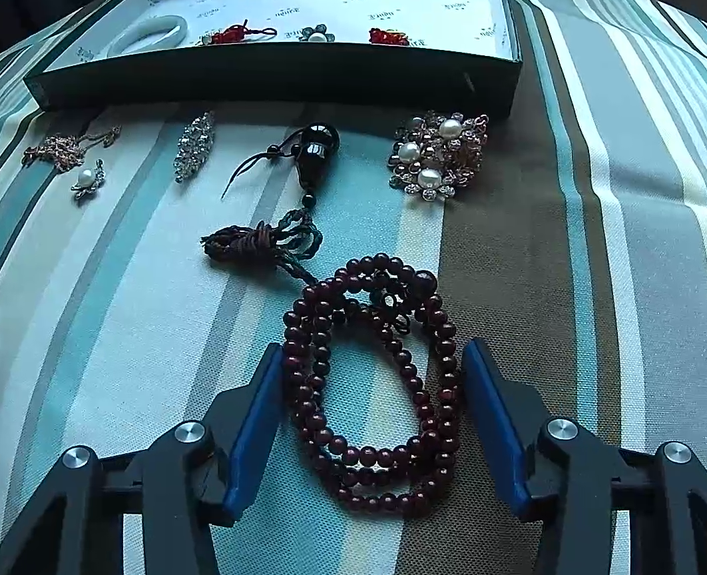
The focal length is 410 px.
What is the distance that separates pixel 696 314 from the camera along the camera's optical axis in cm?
12.2

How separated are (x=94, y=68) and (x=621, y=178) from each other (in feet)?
0.98

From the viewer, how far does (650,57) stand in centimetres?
21.5

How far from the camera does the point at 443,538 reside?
101 millimetres

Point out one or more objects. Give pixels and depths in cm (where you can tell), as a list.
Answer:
- pearl cluster brooch (439, 155): 15.8 cm
- cord (254, 244)
- crystal brooch (196, 145): 17.5 cm
- dark red bead strand (372, 385)

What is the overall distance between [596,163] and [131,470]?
8.20 inches

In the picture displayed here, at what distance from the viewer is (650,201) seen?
5.89 inches

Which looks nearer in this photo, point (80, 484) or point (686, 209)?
point (80, 484)

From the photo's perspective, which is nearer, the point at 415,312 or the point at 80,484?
the point at 80,484

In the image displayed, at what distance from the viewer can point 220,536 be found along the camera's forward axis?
0.10 meters

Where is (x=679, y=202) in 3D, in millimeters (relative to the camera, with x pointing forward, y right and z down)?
(150, 160, -38)

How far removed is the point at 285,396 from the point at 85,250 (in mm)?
122

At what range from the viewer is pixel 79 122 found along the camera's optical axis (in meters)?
0.21

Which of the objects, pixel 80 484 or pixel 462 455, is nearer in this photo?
pixel 80 484

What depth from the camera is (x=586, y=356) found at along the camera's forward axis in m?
0.12

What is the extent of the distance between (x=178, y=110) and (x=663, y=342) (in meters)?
0.26

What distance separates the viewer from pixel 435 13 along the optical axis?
0.780ft

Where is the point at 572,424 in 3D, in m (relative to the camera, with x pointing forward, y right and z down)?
(0.076, 0.046, 0.031)
